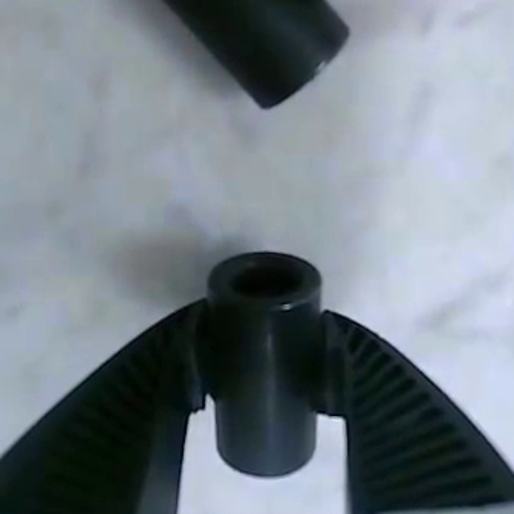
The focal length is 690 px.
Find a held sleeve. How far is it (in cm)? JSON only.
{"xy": [265, 366], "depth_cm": 10.7}
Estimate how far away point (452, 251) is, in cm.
12.8
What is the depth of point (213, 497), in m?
0.140
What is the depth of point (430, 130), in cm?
12.0
